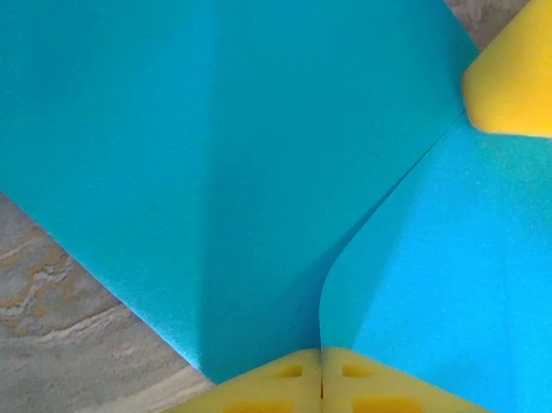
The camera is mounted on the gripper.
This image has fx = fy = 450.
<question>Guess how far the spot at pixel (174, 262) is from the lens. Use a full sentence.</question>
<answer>From the viewpoint of this photo, the spot at pixel (174, 262) is 3.5 inches away.</answer>
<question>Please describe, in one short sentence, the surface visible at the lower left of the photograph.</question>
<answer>It is a greyish-brown surface with wavy, streaked markings resembling stone or wood grain.</answer>
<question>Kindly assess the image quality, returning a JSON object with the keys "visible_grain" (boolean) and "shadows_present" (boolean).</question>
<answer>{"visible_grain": true, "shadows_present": true}</answer>
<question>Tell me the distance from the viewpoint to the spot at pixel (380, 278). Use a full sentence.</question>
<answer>In this image, the depth of the spot at pixel (380, 278) is roughly 3.9 inches.</answer>
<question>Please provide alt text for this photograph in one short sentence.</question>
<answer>A close view of teal and bright blue sheet-like material, with yellow gripper fingers at the bottom and a yellow object at the upper right.</answer>
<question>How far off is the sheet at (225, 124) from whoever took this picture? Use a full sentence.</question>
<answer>The picture puts the sheet at (225, 124) at a depth of 3.6 inches.</answer>
